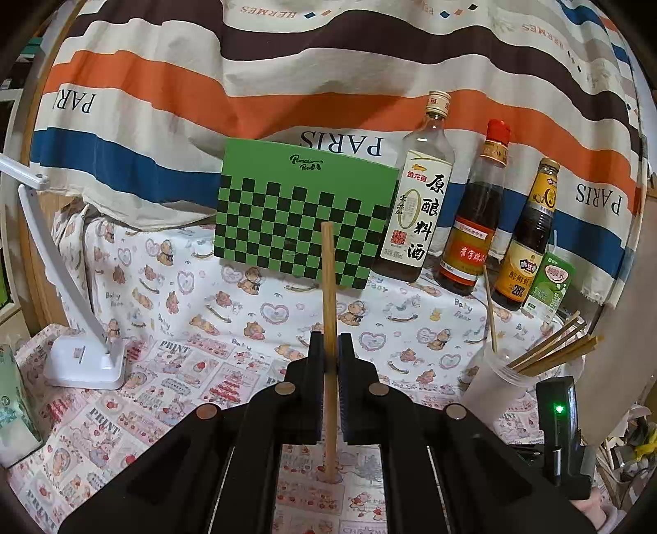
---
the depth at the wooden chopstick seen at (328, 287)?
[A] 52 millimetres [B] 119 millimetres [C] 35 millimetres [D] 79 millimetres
[B] 119 millimetres
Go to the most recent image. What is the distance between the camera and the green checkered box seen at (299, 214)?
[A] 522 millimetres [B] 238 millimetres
[B] 238 millimetres
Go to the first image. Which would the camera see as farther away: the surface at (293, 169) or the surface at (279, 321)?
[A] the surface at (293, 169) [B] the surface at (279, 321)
[B] the surface at (279, 321)
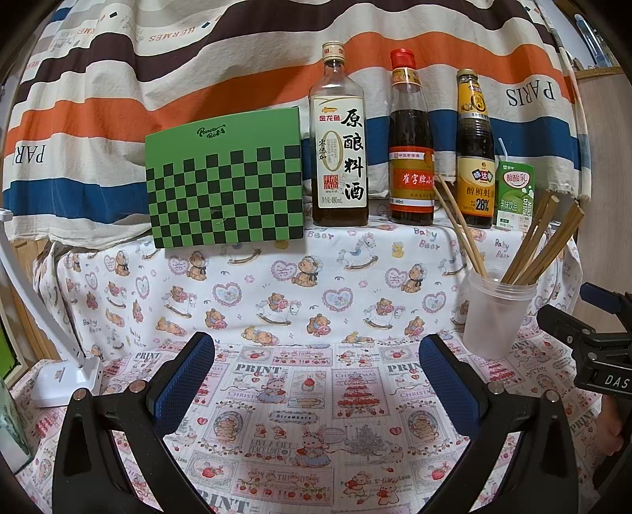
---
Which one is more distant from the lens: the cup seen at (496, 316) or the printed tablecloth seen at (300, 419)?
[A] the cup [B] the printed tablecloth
[A] the cup
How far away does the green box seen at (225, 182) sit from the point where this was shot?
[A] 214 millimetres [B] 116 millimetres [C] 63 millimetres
[A] 214 millimetres
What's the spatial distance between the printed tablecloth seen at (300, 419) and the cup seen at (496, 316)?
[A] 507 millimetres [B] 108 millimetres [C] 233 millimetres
[C] 233 millimetres
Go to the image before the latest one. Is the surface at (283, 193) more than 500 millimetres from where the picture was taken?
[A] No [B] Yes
[A] No
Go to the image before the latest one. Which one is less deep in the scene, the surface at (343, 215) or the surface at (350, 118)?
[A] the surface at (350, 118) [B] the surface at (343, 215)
[B] the surface at (343, 215)
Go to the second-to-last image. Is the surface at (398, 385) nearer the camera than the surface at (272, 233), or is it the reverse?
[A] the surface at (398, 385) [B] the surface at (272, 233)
[B] the surface at (272, 233)
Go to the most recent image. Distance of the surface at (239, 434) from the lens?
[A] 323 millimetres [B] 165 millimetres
[B] 165 millimetres
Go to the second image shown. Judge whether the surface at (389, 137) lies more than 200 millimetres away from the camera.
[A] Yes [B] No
[A] Yes
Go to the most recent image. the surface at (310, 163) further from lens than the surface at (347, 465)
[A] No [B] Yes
[B] Yes
